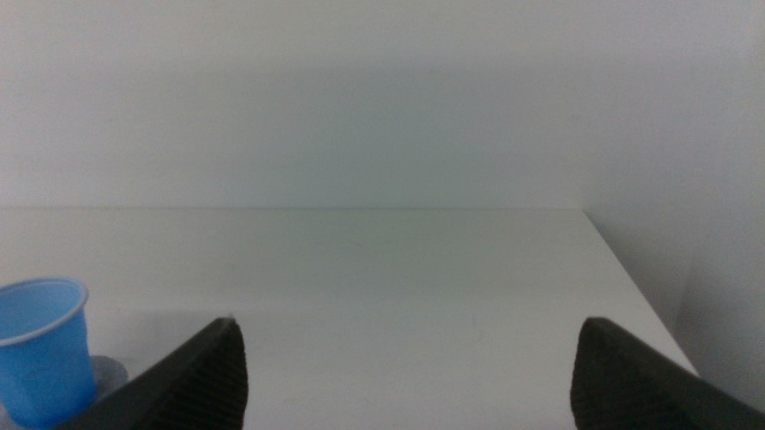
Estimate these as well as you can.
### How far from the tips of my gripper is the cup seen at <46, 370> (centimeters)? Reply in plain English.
The distance from the fingertips to the cup seen at <46, 370> is 28.9 centimeters.

